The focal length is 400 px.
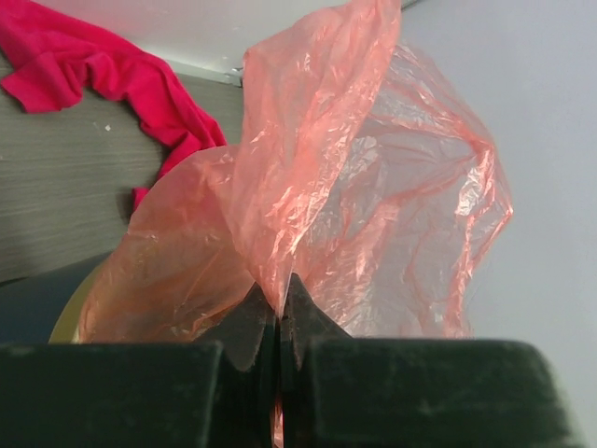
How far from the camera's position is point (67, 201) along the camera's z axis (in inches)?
19.17

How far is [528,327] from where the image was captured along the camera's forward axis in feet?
2.45

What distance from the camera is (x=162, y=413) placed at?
3.0 cm

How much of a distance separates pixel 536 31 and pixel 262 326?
78.6 centimetres

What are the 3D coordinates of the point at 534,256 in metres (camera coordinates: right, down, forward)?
(0.417, 0.057, 0.724)

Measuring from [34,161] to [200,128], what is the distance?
24.1 cm

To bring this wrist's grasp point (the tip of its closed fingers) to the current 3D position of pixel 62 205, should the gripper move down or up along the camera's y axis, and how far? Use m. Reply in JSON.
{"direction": "up", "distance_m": 0.041}

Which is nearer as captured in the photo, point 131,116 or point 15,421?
point 15,421

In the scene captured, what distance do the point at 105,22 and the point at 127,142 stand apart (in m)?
0.17

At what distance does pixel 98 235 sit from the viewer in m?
0.51

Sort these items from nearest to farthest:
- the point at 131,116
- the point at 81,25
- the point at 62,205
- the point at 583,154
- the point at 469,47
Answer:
1. the point at 62,205
2. the point at 81,25
3. the point at 131,116
4. the point at 583,154
5. the point at 469,47

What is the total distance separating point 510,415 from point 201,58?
0.82m

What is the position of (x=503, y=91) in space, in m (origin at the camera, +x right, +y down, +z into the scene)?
(0.354, -0.231, 0.708)

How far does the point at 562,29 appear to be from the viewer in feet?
2.16

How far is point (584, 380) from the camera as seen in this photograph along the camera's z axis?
71.8 cm

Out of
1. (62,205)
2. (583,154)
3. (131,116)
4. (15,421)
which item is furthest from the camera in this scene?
(583,154)

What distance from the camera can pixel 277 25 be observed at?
724 mm

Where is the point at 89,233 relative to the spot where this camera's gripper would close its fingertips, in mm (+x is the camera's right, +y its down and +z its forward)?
(-258, -6, 351)

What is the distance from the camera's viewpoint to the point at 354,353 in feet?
0.11

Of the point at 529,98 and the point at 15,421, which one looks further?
the point at 529,98

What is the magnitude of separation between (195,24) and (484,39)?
49.3 centimetres

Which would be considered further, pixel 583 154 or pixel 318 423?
pixel 583 154

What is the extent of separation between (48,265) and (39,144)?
14.8 cm

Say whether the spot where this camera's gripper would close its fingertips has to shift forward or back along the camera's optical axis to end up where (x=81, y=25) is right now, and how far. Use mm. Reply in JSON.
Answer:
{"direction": "forward", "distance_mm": 382}

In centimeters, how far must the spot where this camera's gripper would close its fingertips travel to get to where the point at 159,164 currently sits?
53.4

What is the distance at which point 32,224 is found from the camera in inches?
17.49

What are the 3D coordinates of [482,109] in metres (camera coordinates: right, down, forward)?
(0.327, -0.203, 0.726)
